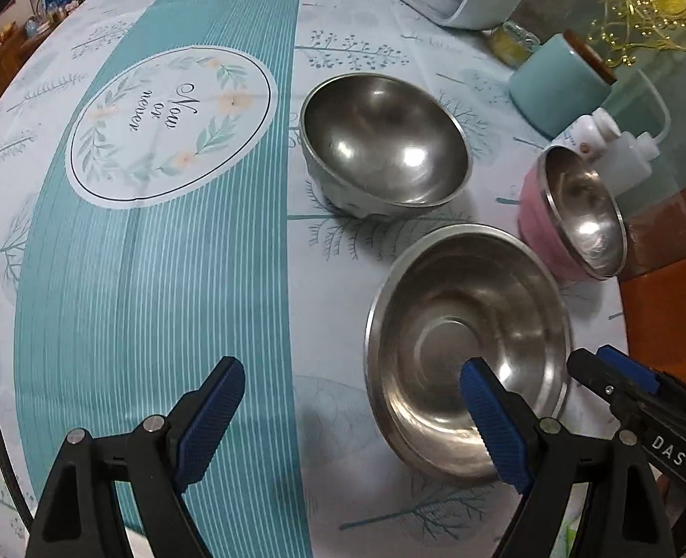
Measure how much further back the spot at column 433, row 48 is relative to the spot at column 393, row 156. Give it in cm. Format: JSON
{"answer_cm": 10.6}

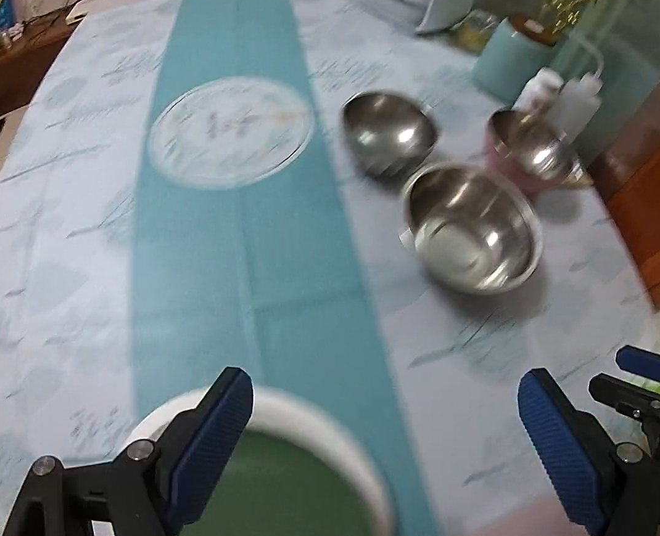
Measure how much further back the spot at column 558, row 225 is relative to the spot at column 638, row 472. Give it in cm. Format: JSON
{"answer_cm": 36.5}

